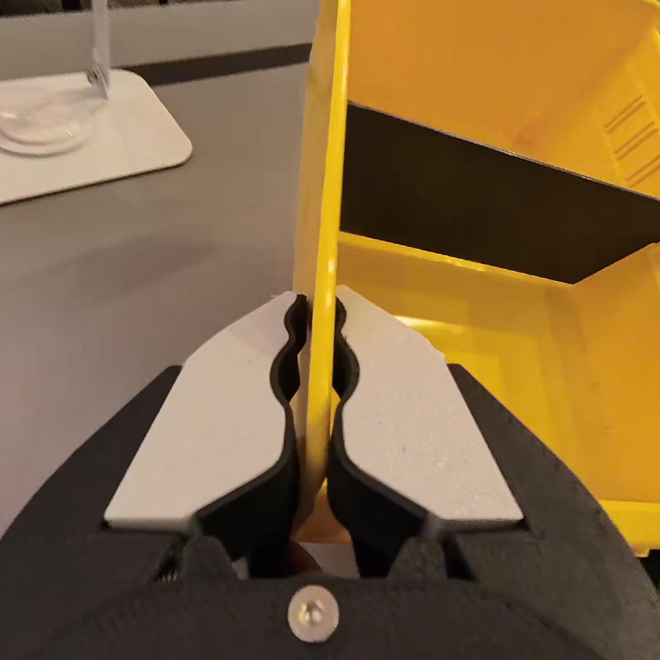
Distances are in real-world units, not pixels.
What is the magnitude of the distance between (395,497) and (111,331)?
25.6cm

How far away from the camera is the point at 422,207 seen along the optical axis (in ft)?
0.680

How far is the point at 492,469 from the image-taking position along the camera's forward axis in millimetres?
71

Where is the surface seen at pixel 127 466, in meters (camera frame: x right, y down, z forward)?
(-0.035, 0.023, 0.070)

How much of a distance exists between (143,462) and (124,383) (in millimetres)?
205

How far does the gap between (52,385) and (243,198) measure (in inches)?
8.41

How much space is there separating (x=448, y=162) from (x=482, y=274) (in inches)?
3.26

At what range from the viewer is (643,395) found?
21.8 centimetres

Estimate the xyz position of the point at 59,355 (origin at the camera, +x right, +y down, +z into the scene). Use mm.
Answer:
(-169, 15, 253)

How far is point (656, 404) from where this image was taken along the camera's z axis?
213 millimetres

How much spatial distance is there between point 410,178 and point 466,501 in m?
0.159

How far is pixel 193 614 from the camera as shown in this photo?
0.160ft

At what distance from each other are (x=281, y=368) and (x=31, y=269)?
279mm

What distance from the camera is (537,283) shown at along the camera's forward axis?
25.6cm

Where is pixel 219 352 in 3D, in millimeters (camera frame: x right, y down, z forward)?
(-26, 5, 97)

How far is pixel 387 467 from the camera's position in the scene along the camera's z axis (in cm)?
7.1

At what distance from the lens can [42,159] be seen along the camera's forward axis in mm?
338

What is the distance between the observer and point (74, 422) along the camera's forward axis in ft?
0.766
